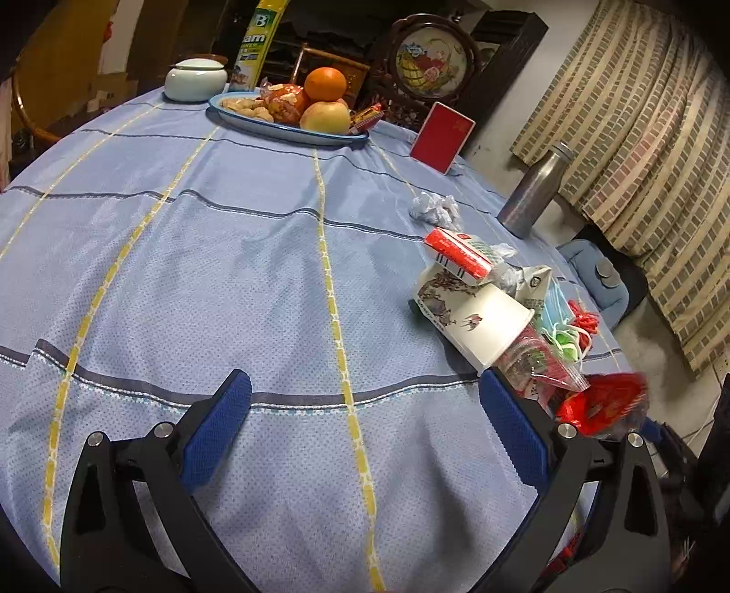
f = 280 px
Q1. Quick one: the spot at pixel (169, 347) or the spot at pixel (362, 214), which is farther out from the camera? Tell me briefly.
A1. The spot at pixel (362, 214) sits farther back.

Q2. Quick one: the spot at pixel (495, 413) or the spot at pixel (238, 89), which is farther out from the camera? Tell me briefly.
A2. The spot at pixel (238, 89) sits farther back.

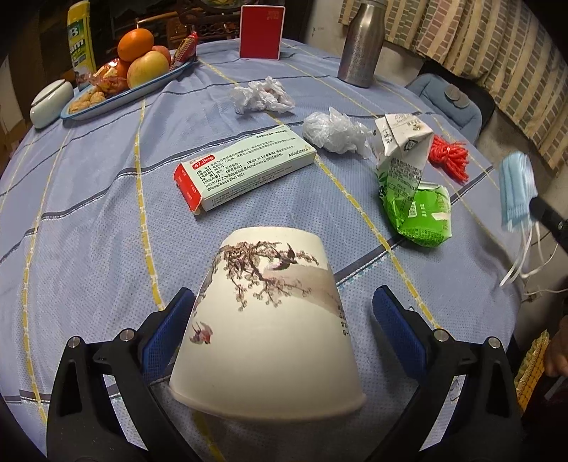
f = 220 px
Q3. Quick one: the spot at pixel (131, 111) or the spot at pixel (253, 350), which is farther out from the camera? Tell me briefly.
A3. The spot at pixel (131, 111) sits farther back.

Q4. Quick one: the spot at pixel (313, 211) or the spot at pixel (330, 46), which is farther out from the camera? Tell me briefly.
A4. The spot at pixel (330, 46) sits farther back.

